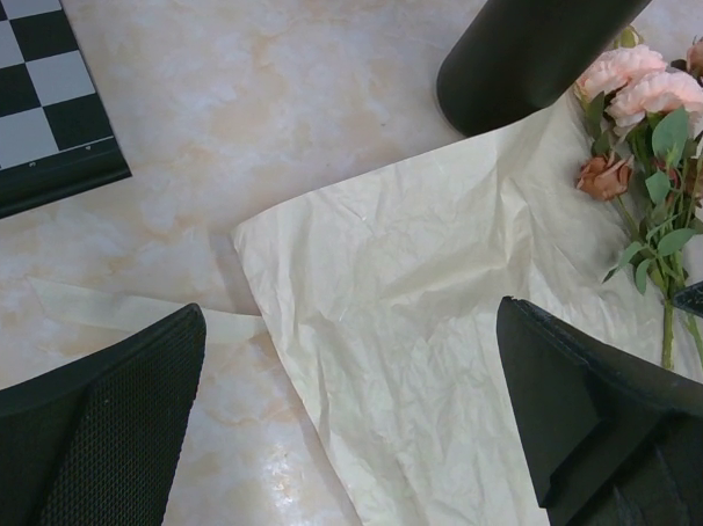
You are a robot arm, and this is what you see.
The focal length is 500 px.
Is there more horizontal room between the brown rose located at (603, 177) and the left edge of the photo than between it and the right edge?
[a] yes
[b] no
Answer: a
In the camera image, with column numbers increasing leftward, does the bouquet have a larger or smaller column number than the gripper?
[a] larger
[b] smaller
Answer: b
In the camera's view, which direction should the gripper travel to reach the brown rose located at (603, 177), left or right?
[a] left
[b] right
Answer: b
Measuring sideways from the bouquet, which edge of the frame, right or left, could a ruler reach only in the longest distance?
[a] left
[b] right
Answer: a
